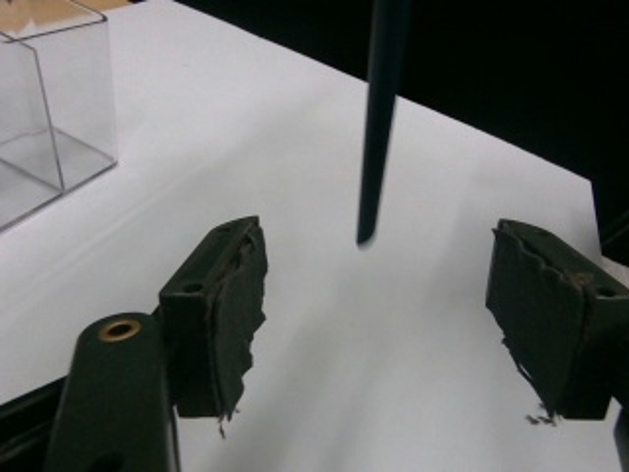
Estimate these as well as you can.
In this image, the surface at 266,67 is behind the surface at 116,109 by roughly 10.4 cm.
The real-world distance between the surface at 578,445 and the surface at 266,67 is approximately 38.6 cm.
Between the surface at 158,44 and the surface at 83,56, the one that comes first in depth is the surface at 83,56.
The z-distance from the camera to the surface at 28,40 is 18.3 cm.
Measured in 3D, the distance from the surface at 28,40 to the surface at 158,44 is 24.1 cm.
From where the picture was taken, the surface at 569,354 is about 7.4 cm away.
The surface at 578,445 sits 19.9 cm from the camera.
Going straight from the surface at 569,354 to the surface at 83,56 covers 23.5 cm.
